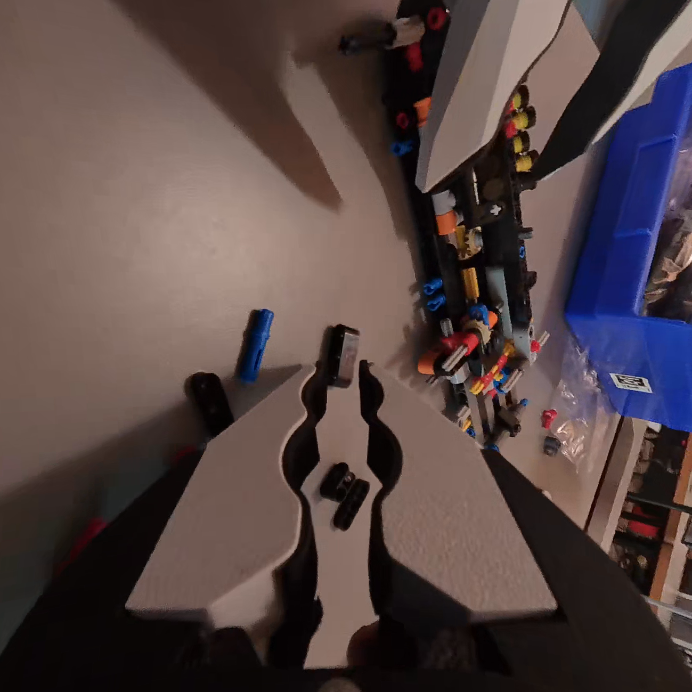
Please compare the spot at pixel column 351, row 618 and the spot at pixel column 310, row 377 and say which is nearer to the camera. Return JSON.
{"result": "spot at pixel column 310, row 377"}
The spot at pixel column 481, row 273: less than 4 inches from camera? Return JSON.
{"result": false}
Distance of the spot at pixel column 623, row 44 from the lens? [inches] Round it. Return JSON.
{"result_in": 6}
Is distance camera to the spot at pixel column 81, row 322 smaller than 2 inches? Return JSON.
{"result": false}
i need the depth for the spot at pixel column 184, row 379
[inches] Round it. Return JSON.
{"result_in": 5}
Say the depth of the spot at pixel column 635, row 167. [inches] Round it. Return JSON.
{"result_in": 13}
